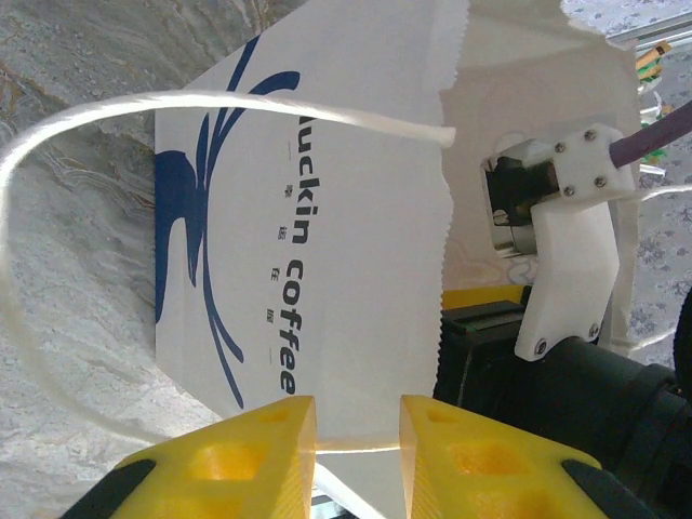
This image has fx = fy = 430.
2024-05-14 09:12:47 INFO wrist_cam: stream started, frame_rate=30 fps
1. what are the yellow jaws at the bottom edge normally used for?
gripping and picking up objects
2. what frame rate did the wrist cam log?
30 fps
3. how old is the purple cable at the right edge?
Can't tell its age from a photo.
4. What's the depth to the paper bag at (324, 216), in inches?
6.0
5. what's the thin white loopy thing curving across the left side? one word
cable
